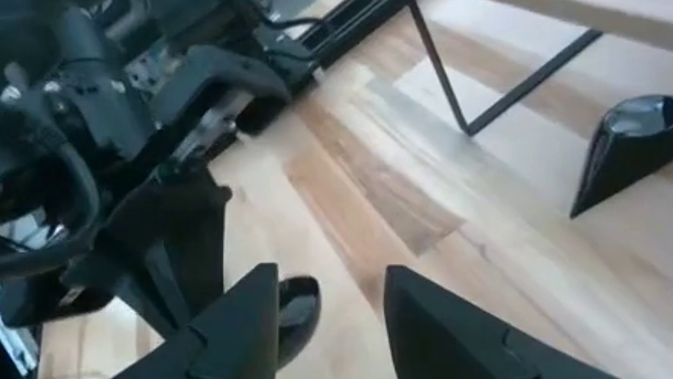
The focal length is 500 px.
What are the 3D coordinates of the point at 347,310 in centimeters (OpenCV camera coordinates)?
(0.7, 8.3, 33.8)

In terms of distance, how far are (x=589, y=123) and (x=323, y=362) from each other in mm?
236

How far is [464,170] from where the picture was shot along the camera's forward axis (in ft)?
1.213

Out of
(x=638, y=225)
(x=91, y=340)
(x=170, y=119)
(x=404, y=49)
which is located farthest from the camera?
(x=404, y=49)

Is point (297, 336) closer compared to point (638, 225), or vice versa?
point (297, 336)

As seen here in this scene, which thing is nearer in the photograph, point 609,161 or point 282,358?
point 282,358

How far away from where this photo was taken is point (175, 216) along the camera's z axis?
0.211 meters

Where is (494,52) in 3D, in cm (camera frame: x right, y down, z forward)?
(13.4, -11.7, 43.9)

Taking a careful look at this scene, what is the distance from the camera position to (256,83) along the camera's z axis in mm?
193

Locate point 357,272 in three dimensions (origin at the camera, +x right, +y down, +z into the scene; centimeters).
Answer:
(1.4, 6.0, 35.6)

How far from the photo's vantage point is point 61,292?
249 mm

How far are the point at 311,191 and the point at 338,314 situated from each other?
0.133 m

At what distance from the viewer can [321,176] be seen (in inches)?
17.50

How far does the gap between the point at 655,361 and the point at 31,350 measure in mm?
524

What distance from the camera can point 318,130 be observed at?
0.495 m

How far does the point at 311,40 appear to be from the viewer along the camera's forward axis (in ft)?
1.906

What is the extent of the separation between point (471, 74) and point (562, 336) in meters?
0.244

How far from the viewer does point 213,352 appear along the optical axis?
0.064 meters

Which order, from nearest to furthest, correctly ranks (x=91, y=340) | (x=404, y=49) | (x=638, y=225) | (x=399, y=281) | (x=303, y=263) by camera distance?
(x=399, y=281)
(x=638, y=225)
(x=303, y=263)
(x=91, y=340)
(x=404, y=49)

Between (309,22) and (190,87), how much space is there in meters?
0.446

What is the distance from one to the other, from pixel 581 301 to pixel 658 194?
2.99 inches

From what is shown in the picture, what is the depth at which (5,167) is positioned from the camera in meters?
0.171

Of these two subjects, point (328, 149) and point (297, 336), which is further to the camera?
point (328, 149)
